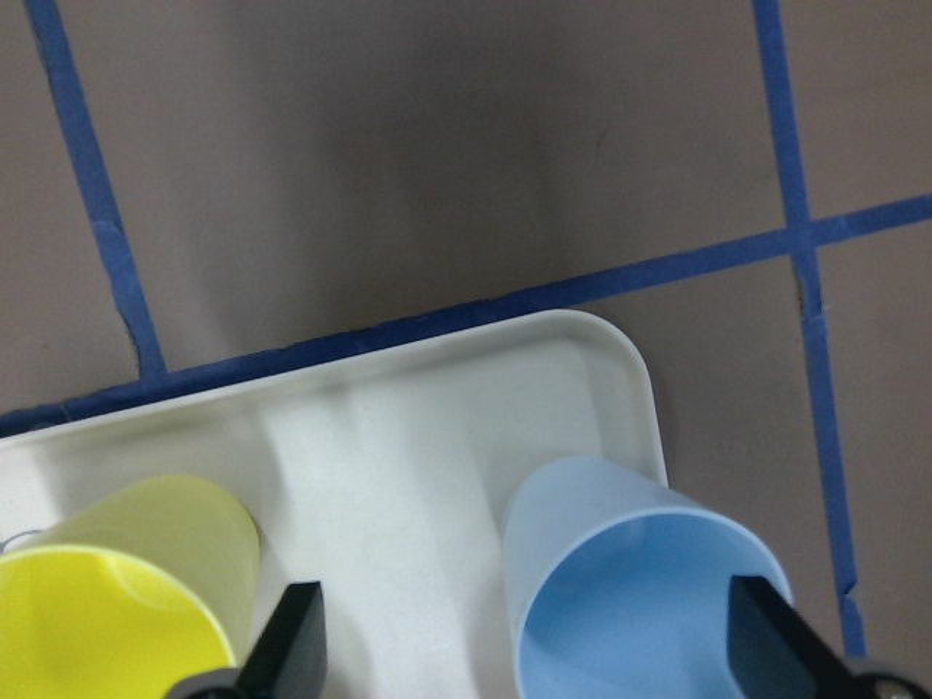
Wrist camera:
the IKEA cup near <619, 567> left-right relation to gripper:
right
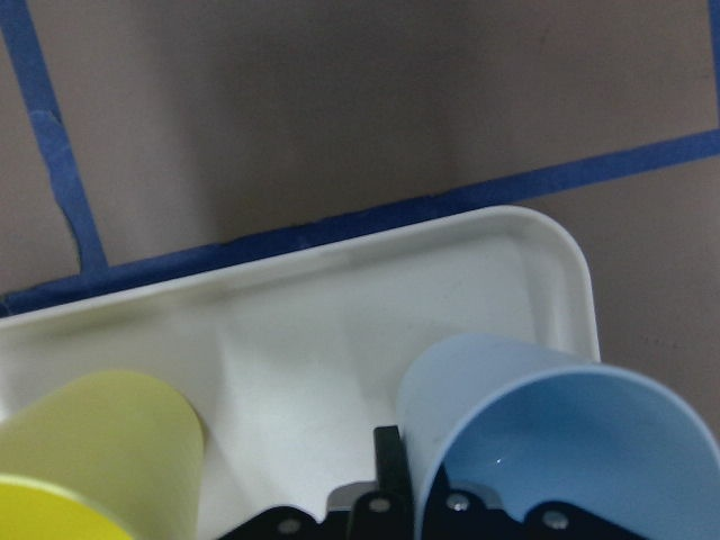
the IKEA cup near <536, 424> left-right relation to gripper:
right
